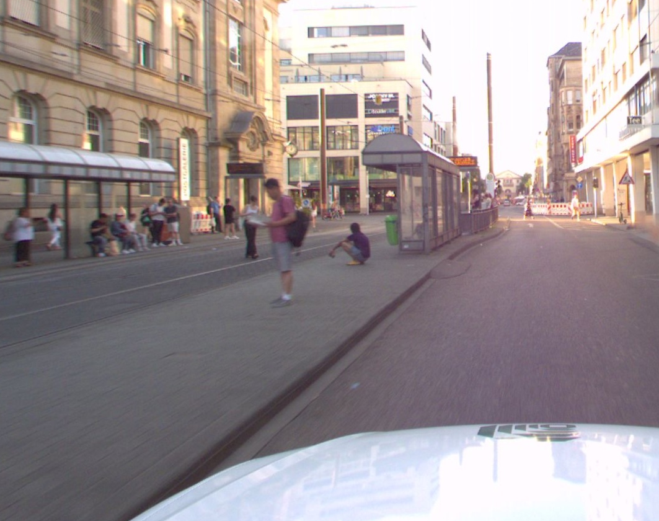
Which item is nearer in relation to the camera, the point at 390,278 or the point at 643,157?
the point at 390,278

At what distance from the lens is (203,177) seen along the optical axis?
35.6m

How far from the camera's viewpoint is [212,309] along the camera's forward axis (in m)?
8.52

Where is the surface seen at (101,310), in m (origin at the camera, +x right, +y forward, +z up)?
(-2.90, 9.87, -0.62)

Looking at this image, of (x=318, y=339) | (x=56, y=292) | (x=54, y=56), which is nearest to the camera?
(x=318, y=339)

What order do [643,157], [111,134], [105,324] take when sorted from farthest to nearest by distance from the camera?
1. [643,157]
2. [111,134]
3. [105,324]

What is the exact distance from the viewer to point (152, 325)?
765cm

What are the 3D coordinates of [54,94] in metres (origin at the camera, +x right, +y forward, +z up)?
(-9.34, 25.52, 6.10)

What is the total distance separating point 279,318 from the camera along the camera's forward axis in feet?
24.9

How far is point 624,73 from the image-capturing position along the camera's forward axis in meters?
35.5

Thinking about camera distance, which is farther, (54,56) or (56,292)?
(54,56)

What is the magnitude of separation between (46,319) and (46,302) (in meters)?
1.97

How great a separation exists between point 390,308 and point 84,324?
3683 mm

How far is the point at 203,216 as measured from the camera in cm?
3430

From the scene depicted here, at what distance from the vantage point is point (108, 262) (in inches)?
709

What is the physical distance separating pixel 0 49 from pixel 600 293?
71.7 feet

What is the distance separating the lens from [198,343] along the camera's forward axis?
6525 millimetres

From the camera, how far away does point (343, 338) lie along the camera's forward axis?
21.4 ft

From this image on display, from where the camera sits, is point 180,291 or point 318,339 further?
point 180,291

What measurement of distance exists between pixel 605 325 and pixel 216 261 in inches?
483

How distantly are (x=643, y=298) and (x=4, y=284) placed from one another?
1240 cm

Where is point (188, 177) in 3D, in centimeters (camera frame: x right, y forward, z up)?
(-671, 3512, 442)

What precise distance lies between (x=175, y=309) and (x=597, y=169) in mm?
49559
